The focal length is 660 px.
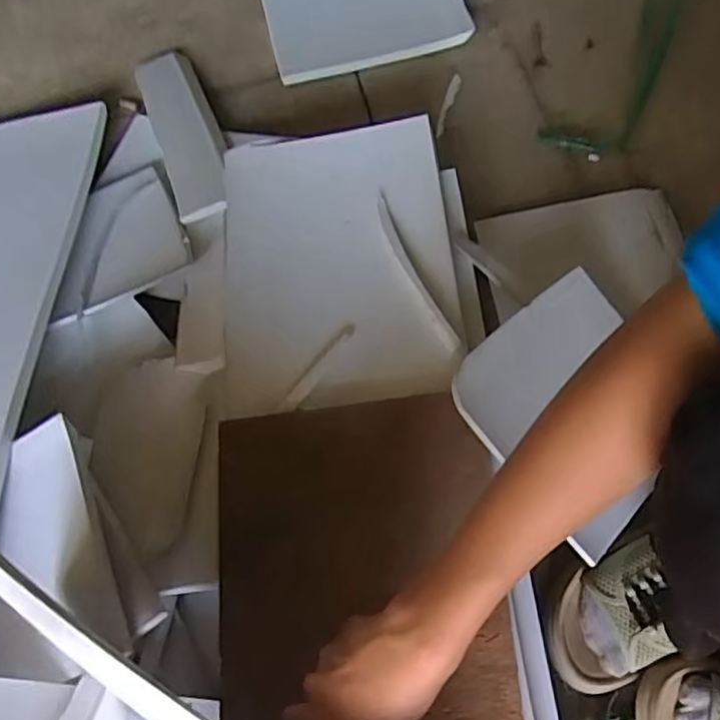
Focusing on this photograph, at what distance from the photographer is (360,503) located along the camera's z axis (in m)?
0.526

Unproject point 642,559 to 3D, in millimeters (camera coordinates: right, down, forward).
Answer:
(230, 162, 499)

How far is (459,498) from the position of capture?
51.4cm

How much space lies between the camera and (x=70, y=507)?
22.23 inches

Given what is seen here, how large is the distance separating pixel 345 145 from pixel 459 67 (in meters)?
0.268

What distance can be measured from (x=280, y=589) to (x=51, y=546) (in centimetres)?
19.0

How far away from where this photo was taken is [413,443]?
53.8 cm

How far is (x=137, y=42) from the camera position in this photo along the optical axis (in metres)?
0.898

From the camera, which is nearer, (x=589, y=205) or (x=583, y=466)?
(x=583, y=466)

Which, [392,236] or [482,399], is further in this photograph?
[392,236]

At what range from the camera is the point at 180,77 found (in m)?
0.852

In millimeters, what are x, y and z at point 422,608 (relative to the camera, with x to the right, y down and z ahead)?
(32, 126, 323)

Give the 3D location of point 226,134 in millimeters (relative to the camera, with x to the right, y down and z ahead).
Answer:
(-150, -260, 825)

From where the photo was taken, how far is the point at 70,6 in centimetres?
95.8

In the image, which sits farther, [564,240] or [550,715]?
[564,240]

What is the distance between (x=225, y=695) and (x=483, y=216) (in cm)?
52.7

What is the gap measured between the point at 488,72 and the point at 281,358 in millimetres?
482

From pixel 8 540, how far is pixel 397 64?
2.236ft

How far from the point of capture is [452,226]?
2.174 feet

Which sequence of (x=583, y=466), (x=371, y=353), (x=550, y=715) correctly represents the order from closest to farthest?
1. (x=583, y=466)
2. (x=550, y=715)
3. (x=371, y=353)

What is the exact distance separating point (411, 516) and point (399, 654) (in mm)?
193

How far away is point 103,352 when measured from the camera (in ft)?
2.271

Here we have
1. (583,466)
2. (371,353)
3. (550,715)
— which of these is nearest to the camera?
(583,466)
